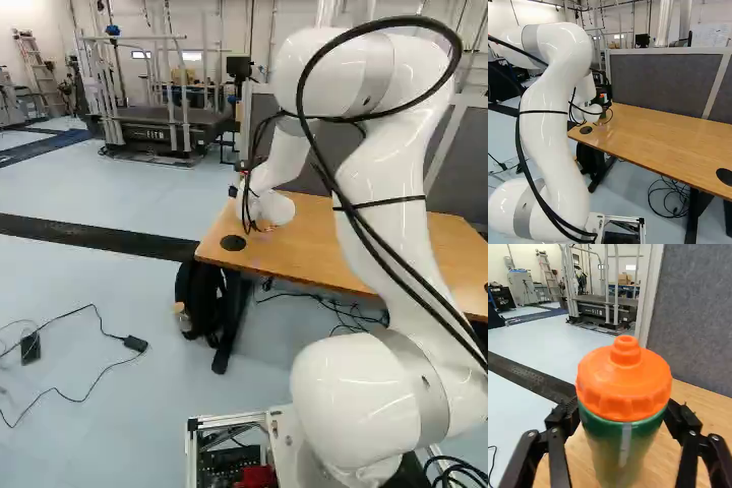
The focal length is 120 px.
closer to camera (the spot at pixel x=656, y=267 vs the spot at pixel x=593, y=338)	the spot at pixel x=656, y=267
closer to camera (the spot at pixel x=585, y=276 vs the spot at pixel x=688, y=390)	the spot at pixel x=688, y=390
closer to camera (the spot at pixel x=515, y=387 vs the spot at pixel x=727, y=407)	the spot at pixel x=727, y=407
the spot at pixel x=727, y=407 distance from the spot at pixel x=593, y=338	246 centimeters
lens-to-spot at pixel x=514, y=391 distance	135 centimeters
